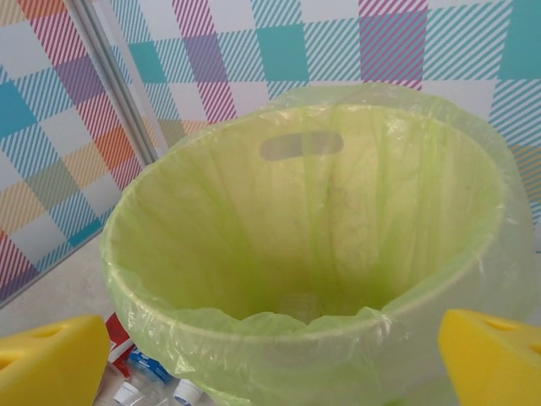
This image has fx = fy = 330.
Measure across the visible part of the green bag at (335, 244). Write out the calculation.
Real size ~ 24.1 cm
Edge pixels: (102, 244), (532, 244)
Apparent size = 532 - 102 = 430 px
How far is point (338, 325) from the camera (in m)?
0.134
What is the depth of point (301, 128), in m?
0.345
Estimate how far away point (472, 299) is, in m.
0.142
